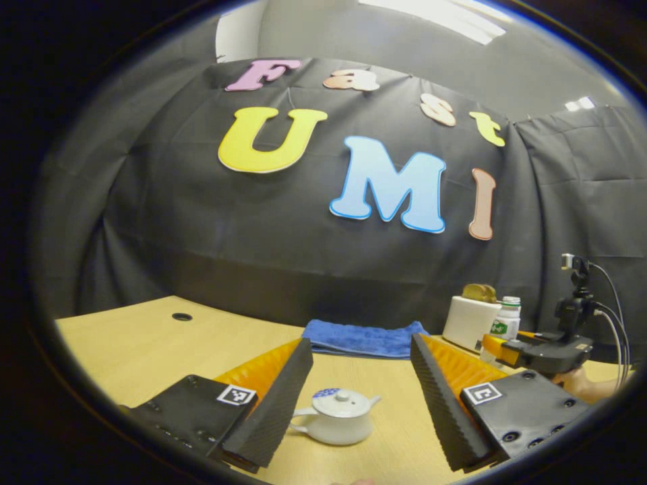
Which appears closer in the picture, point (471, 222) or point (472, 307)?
point (472, 307)

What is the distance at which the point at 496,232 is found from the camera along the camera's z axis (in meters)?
0.64

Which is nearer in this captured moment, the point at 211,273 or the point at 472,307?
the point at 472,307

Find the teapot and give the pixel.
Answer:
[336, 418]

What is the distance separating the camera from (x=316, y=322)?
55.7 centimetres

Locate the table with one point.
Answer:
(147, 343)

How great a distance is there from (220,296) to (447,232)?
752mm

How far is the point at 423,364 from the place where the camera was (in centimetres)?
9.5

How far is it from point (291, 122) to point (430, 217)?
603 millimetres

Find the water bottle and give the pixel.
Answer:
[507, 319]

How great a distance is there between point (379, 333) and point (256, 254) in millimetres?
417

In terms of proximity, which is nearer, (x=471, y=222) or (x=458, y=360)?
(x=458, y=360)

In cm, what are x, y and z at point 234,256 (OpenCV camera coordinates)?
(-25.4, 4.3, 57.6)

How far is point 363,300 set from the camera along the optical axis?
582 mm

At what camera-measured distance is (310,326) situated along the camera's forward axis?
0.53 m

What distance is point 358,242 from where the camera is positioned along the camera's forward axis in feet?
1.96

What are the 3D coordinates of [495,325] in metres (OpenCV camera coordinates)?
(0.313, 0.178, 0.277)

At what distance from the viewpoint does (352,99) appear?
0.68m

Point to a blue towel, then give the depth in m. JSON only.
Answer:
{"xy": [363, 339], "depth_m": 0.468}

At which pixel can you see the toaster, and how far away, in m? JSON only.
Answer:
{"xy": [469, 322], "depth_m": 0.451}

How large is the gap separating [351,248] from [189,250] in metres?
0.49

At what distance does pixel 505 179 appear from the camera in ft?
2.23
